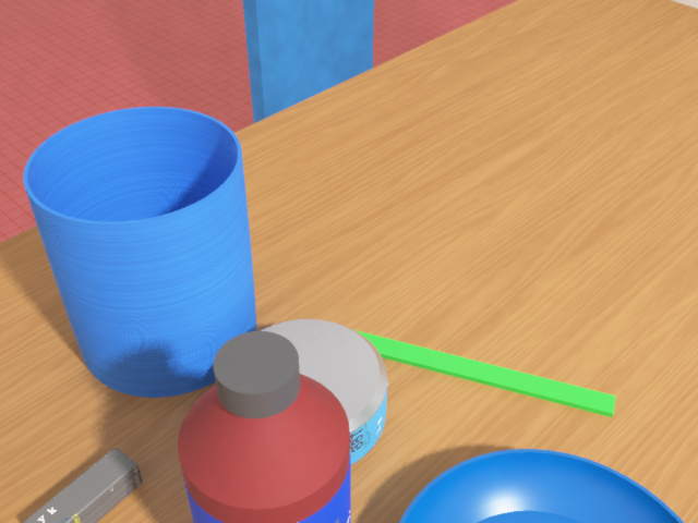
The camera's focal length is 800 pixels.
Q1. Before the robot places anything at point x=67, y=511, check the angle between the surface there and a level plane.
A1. 0°.

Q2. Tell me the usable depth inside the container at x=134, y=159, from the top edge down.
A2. 11.4 centimeters.

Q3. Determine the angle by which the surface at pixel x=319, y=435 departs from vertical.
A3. 37°.

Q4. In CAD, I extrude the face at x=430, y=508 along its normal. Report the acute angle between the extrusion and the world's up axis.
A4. 58°.

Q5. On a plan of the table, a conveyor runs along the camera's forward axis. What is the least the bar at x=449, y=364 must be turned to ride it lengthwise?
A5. 70°.

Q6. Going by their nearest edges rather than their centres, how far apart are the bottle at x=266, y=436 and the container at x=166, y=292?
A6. 7.9 centimeters.

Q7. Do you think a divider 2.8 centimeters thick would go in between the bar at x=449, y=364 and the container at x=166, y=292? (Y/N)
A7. Y.

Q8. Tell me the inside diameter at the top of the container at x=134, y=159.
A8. 10.3 centimeters.

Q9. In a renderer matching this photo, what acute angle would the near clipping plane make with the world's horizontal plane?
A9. 50°.

